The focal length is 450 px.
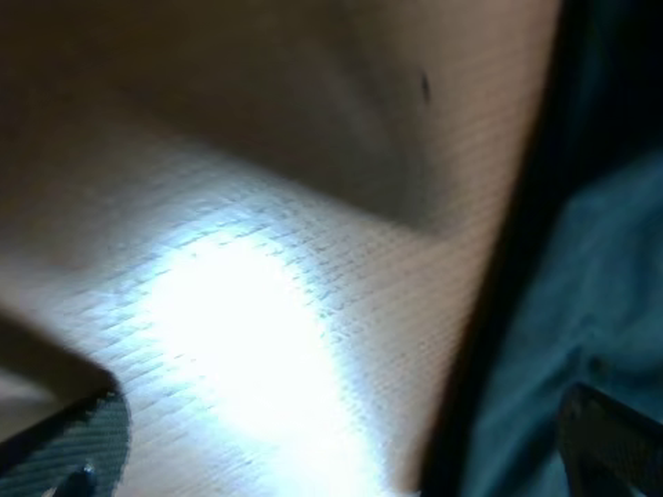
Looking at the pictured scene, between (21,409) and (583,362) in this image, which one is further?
(583,362)

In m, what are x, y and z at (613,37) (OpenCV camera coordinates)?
(0.071, -0.053, 0.112)

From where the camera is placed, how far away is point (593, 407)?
8.1cm

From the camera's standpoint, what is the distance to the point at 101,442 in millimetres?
86

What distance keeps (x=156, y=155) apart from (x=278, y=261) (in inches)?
1.35

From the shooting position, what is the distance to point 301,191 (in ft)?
0.312

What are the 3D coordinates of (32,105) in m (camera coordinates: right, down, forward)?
(-0.046, -0.022, 0.068)

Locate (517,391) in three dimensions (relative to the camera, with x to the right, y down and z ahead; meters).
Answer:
(0.061, 0.047, 0.147)

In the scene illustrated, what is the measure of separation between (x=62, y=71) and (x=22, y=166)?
0.016 m

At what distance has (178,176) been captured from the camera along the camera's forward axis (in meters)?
0.082

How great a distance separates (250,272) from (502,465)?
0.120m

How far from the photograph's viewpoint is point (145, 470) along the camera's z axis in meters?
0.109

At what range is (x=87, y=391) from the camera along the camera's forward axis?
0.305ft

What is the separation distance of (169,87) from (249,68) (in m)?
0.014

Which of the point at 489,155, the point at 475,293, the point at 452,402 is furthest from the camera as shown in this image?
the point at 452,402

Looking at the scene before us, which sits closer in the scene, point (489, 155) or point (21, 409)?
point (21, 409)

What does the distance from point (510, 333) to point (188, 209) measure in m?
0.105

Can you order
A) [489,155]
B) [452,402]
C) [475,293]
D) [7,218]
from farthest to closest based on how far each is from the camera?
[452,402]
[475,293]
[489,155]
[7,218]

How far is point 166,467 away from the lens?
11.2cm

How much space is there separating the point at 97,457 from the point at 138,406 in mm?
16

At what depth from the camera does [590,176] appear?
4.88 inches

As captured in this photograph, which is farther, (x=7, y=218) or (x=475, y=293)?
(x=475, y=293)

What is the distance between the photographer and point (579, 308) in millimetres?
142
